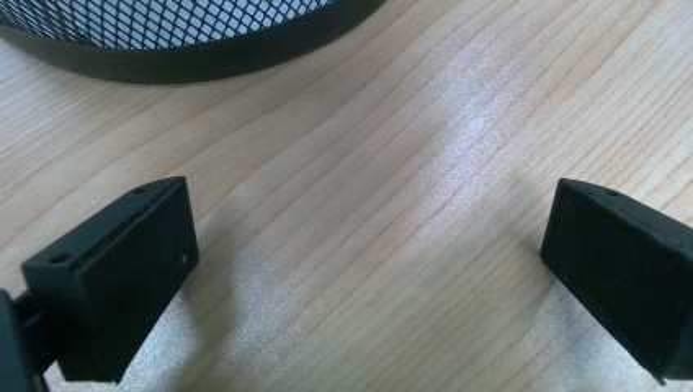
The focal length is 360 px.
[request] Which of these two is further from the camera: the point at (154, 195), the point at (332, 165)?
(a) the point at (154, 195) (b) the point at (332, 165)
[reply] (b)
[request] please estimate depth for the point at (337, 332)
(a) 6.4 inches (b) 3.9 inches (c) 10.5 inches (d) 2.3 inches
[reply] (b)
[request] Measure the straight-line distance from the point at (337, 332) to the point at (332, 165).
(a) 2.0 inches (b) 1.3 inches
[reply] (a)
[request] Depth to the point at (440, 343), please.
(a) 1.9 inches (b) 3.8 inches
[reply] (b)
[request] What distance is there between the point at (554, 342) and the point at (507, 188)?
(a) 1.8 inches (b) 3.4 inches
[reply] (a)
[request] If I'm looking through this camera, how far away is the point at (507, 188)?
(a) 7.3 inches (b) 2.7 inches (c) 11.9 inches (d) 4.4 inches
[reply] (d)
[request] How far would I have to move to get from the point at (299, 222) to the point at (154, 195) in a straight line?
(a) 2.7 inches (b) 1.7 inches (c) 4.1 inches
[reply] (b)
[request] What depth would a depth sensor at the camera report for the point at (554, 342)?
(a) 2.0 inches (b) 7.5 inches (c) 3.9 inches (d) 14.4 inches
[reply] (c)
